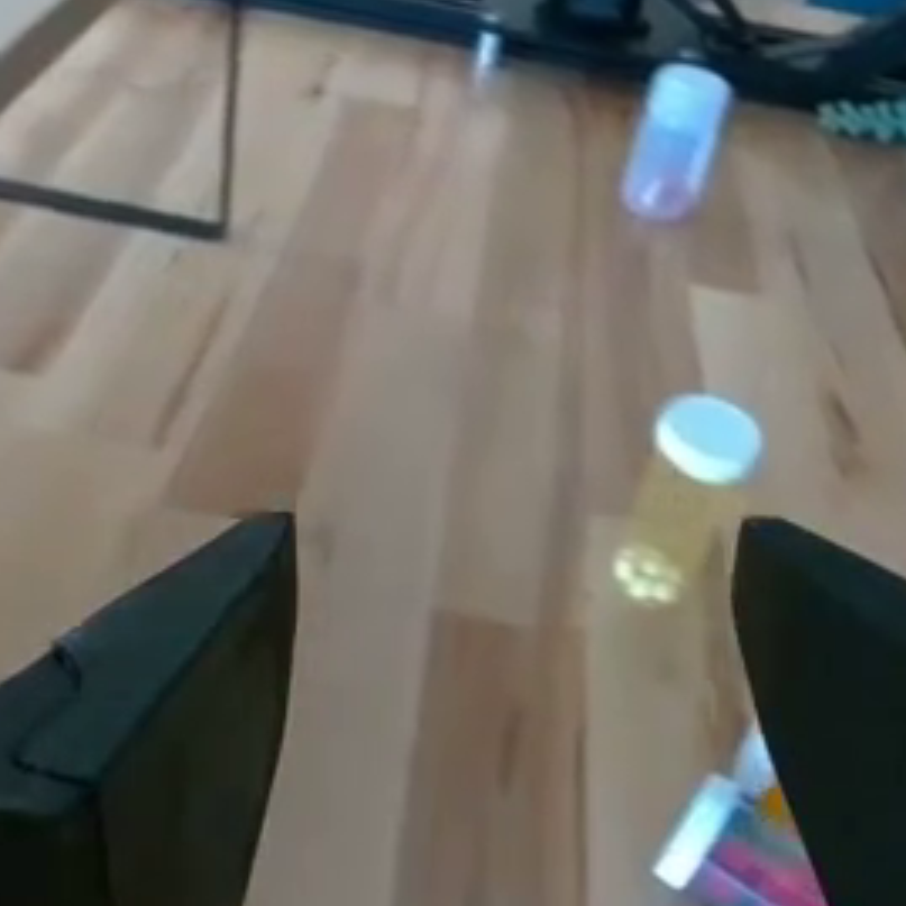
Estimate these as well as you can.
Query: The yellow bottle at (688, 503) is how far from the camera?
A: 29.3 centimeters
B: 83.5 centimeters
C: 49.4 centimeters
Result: A
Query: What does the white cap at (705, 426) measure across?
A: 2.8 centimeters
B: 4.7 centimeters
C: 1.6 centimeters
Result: A
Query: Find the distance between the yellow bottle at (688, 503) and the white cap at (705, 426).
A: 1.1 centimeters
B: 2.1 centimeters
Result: B
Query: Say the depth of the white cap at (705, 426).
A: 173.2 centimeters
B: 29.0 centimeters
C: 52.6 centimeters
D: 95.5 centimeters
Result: B
